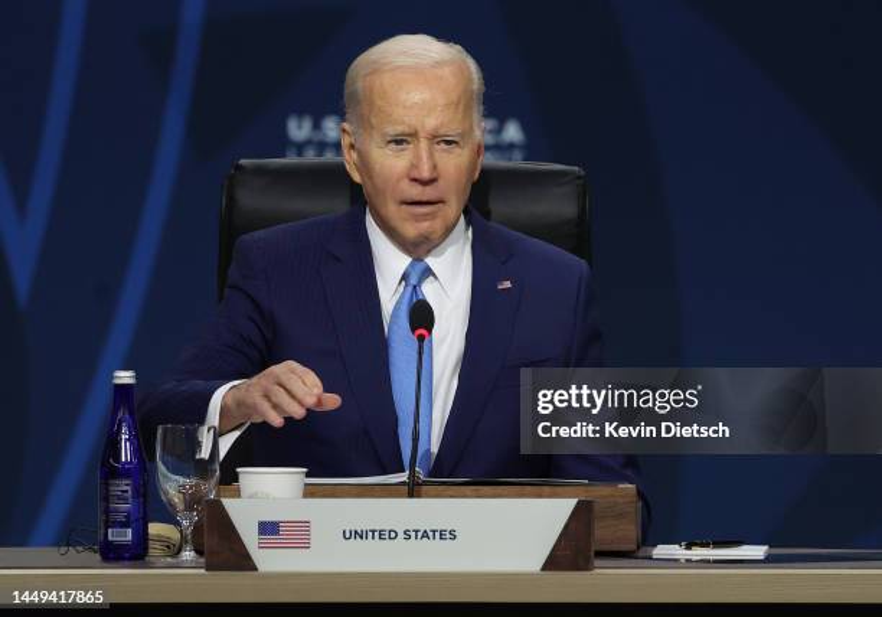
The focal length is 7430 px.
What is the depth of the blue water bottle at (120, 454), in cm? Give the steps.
Opposite edges: (123, 370), (123, 561)
Actual size across the line of sight ≈ 22.5 cm
Apparent size = 561 - 370 = 191 px
Depth = focal length × actual size / apparent size = 7430 × 22.5 / 191 = 875.3 cm
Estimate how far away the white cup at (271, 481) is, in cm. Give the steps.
Opposite edges: (238, 483), (305, 483)
Actual size across the line of sight ≈ 7.8 cm
Apparent size = 305 - 238 = 67 px
Depth = focal length × actual size / apparent size = 7430 × 7.8 / 67 = 865.0 cm
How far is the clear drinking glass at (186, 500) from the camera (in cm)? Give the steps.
Opposite edges: (187, 424), (186, 560)
Actual size across the line of sight ≈ 16.0 cm
Apparent size = √((187 - 186)² + (560 - 424)²) = 136 px
Depth = focal length × actual size / apparent size = 7430 × 16.0 / 136 = 874.1 cm
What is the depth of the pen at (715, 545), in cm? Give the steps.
Opposite edges: (678, 545), (744, 545)
Actual size across the line of sight ≈ 7.8 cm
Apparent size = 744 - 678 = 66 px
Depth = focal length × actual size / apparent size = 7430 × 7.8 / 66 = 878.1 cm
